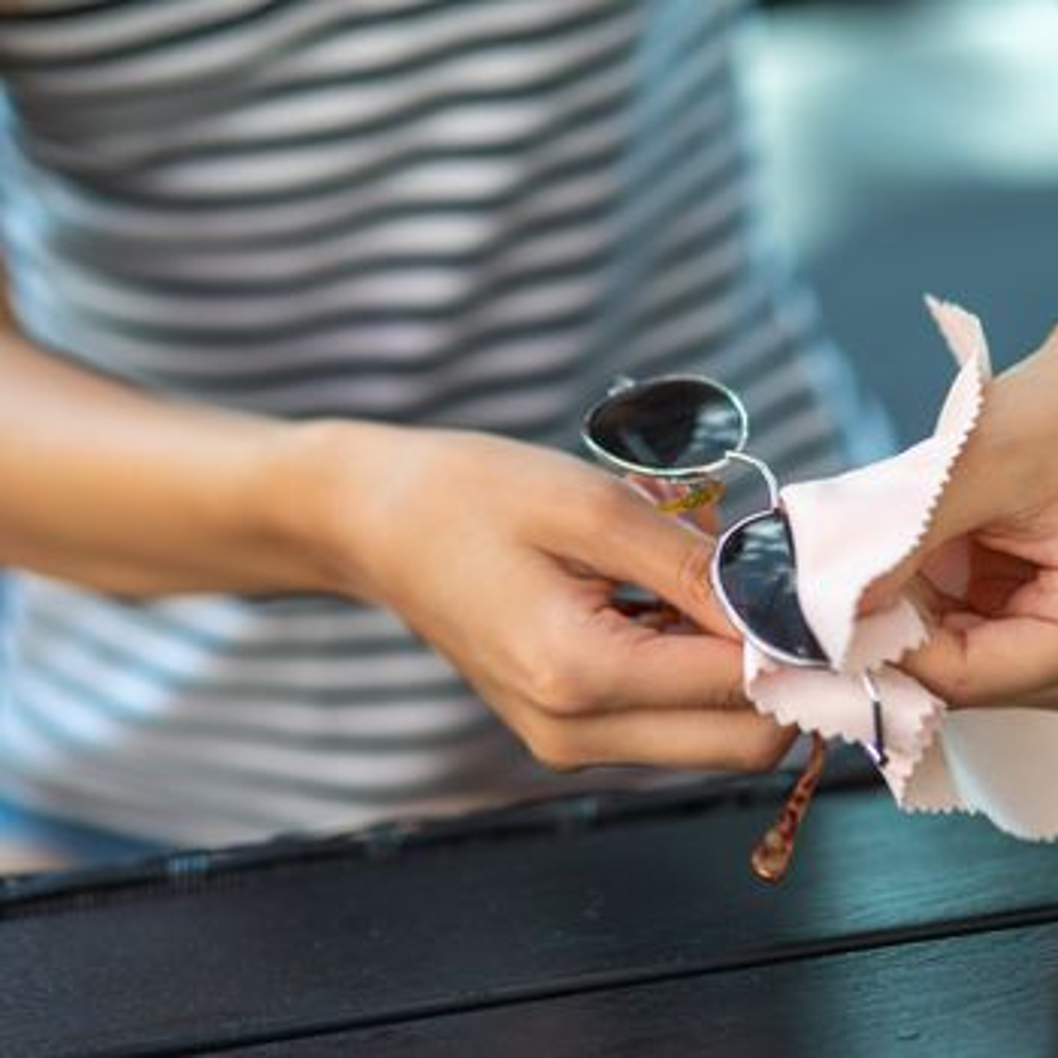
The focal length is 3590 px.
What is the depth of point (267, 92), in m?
1.303
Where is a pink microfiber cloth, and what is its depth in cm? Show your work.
Position in the image: (920, 723)
Edge pixels: (926, 300), (999, 826)
Span in pixels = sqrt((999 - 926)^2 + (826 - 300)^2) = 531 px
Real span: about 14.7 cm
Distance = focal length * real span / span in pixels = 3590 * 14.7 / 531 = 99.4 cm
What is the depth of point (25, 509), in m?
1.189
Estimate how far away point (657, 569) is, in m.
1.025
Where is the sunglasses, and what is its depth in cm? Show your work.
Position in the image: (748, 545)
Edge pixels: (663, 376), (790, 860)
Span in pixels = sqrt((790 - 663)^2 + (860 - 376)^2) = 500 px
Real span: about 14.2 cm
Distance = focal length * real span / span in pixels = 3590 * 14.2 / 500 = 102.0 cm
